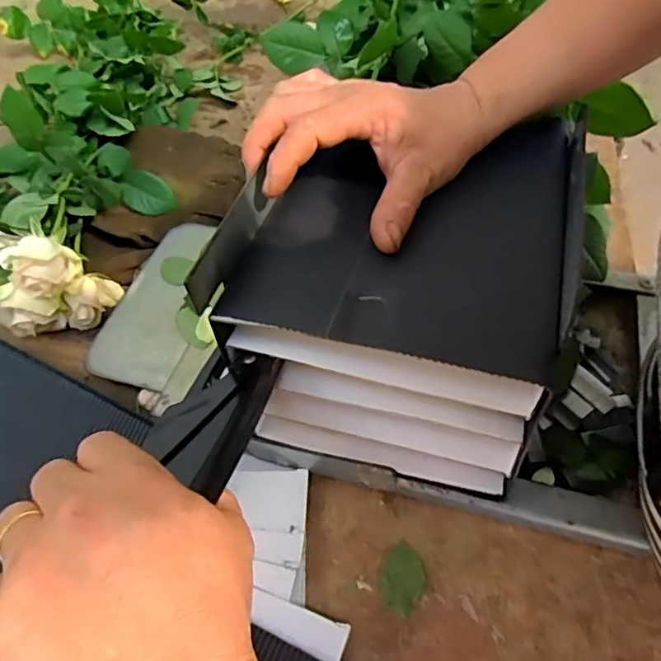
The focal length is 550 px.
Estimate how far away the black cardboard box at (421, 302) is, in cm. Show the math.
Opposite edges: (186, 282), (579, 279)
Real span ≈ 24.6 cm
Span in pixels = √((579 − 186)² + (282 − 279)²) = 393 px
Depth = focal length × real span ÷ span in pixels = 550 × 24.6 ÷ 393 = 34.4 cm
